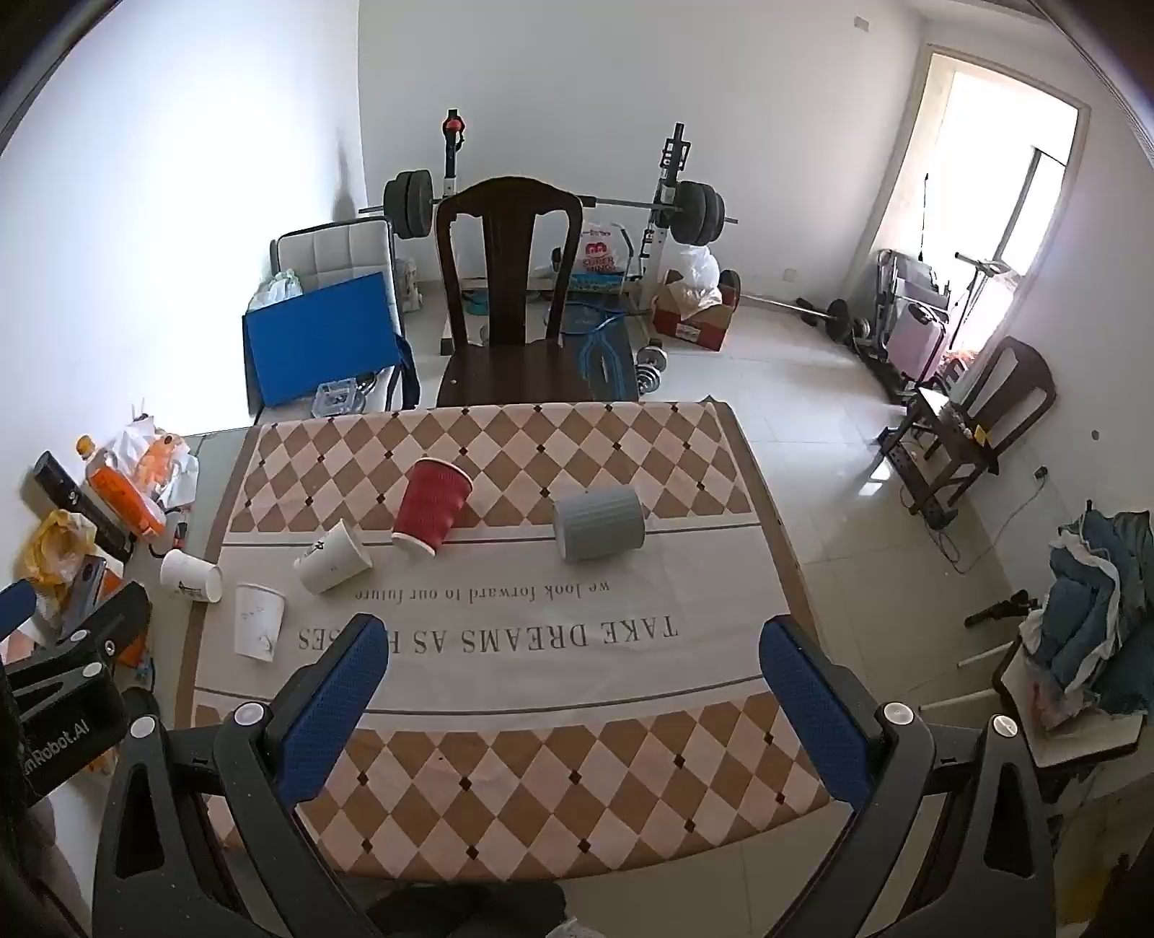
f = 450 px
If a laser pointer's dot moved from the grey ribbed cup seen at (599, 524) to the white printed cup seen at (334, 558) on a screen displaying this picture, would it travel left or right? Left.
After rotating the image 360 degrees, is the grey ribbed cup seen at (599, 524) on the left or right of the white printed cup seen at (334, 558)? Right.
